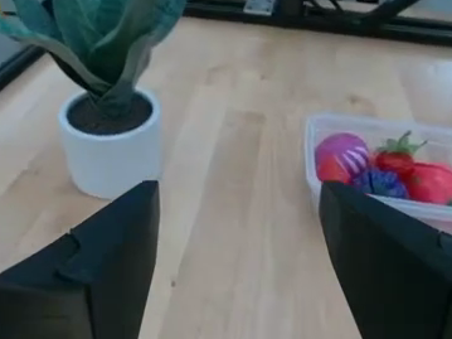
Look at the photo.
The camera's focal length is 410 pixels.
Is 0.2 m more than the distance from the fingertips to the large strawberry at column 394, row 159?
Nope

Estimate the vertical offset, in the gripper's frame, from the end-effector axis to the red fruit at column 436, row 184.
0.112 m down

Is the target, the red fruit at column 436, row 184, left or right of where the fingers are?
Right

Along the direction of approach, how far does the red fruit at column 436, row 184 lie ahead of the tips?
0.226 m

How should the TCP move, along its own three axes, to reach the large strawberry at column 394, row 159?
0.167 m to the right, then 0.101 m down, then 0.256 m forward

